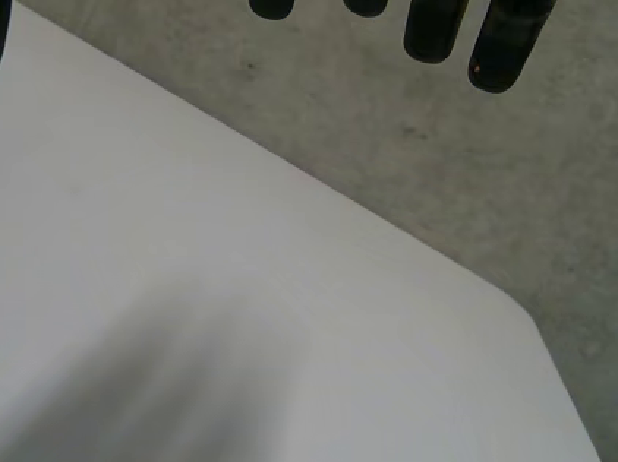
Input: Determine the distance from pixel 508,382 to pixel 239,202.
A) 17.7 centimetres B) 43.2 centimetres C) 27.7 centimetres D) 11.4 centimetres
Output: C
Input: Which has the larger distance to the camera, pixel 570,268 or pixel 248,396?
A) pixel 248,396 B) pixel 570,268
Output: B
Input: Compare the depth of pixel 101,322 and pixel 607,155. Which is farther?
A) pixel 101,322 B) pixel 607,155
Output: B
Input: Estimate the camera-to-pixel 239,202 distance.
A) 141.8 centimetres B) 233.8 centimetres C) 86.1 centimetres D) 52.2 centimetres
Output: D
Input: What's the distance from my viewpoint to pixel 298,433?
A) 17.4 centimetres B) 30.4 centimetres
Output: B
